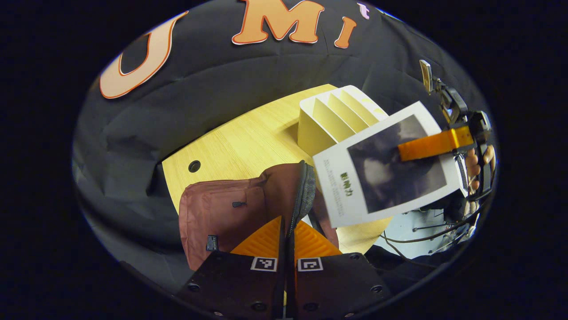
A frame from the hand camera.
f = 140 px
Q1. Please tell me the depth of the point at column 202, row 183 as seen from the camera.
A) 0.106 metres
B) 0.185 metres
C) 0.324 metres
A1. C

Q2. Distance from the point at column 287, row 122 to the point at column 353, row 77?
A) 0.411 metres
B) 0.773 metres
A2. B

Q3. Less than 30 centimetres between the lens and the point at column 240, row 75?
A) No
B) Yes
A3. A

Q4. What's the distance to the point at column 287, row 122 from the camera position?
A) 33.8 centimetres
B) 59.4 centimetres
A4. B

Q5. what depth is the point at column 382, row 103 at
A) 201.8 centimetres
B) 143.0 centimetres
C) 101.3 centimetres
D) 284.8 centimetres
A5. C

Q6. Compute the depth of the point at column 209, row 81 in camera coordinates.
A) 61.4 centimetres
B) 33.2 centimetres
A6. B

